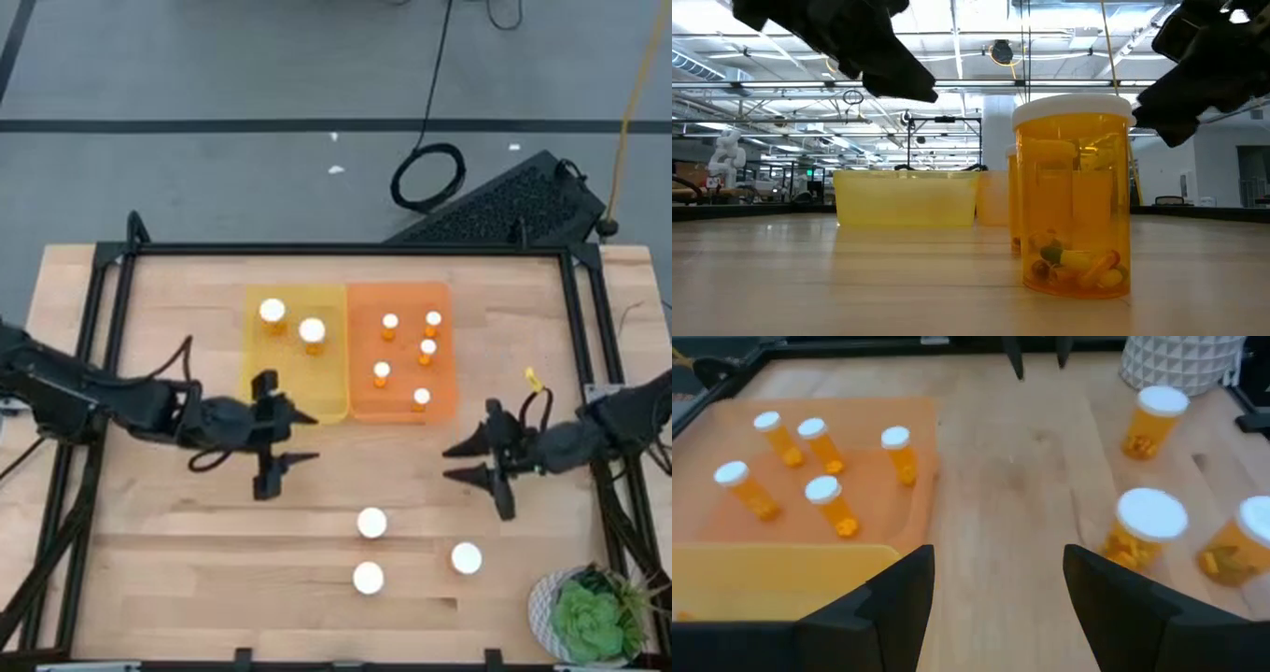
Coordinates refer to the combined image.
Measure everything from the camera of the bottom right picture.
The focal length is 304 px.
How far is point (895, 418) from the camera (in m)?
0.34
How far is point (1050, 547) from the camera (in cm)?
27.1
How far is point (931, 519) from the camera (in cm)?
29.8
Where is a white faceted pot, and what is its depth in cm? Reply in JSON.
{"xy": [1181, 362], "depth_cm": 36.2}
